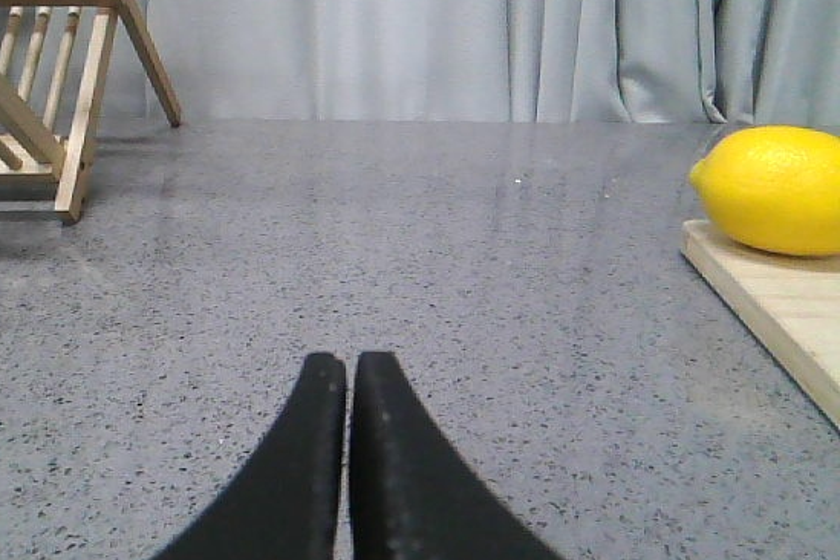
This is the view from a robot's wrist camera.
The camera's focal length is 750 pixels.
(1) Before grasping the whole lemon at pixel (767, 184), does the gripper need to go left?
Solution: No
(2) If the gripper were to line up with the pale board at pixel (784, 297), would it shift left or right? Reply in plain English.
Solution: Horizontally, the pale board at pixel (784, 297) is offset from the gripper to the right.
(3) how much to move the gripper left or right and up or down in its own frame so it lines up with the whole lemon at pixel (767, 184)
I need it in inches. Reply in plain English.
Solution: To center the whole lemon at pixel (767, 184) on the tool axis, the gripper moves 7.9 in right and 2.0 in down.
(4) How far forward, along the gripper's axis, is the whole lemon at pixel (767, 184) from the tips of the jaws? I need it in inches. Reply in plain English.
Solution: For the fingertips to be even with the whole lemon at pixel (767, 184), the arm must advance 9.4 in.
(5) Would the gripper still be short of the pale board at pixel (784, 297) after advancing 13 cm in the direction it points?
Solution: Yes
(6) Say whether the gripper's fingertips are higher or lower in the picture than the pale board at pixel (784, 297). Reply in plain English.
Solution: The gripper's fingertips are lower in the picture.
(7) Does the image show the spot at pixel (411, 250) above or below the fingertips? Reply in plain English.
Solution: The spot at pixel (411, 250) appears above the fingertips in the image.
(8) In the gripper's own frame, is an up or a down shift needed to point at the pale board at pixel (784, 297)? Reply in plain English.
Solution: For pointing at the pale board at pixel (784, 297), the required vertical shift in the gripper's frame is down.
